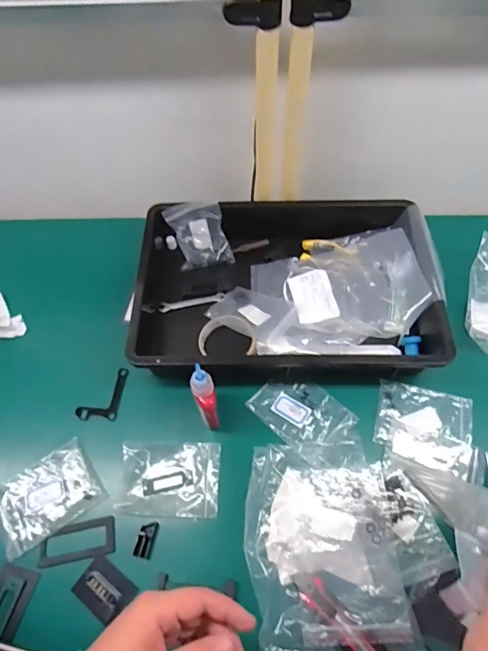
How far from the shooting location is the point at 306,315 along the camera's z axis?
2.089 feet

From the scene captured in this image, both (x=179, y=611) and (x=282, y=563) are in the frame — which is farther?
(x=282, y=563)

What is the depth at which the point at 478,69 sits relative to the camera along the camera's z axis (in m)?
0.665

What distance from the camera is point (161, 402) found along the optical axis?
642mm

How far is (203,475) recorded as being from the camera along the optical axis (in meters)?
0.571

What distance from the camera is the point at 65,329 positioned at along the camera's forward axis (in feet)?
2.448

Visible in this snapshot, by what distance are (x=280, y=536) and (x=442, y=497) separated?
0.692 ft

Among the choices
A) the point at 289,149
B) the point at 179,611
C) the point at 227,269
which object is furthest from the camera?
the point at 227,269

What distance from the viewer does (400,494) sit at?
1.808 feet

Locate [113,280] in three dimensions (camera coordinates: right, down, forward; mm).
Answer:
(-242, -83, 792)

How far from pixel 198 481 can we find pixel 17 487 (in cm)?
24.0

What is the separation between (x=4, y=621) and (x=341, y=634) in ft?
1.261

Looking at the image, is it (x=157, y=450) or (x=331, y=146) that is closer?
(x=157, y=450)

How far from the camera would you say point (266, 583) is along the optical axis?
1.618 feet

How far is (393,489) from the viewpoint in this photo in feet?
1.816

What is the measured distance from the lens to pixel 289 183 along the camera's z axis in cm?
69.1

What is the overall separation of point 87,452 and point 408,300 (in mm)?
515

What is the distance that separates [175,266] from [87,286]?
179 mm

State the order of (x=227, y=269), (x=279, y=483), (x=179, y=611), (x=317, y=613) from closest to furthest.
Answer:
(x=179, y=611), (x=317, y=613), (x=279, y=483), (x=227, y=269)

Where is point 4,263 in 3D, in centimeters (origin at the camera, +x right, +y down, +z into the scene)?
(-41.5, -10.8, 74.0)

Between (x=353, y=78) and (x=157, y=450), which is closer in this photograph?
(x=157, y=450)

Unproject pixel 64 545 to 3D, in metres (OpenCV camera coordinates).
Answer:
(-0.223, 0.274, 0.532)

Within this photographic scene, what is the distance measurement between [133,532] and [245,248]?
0.459 m
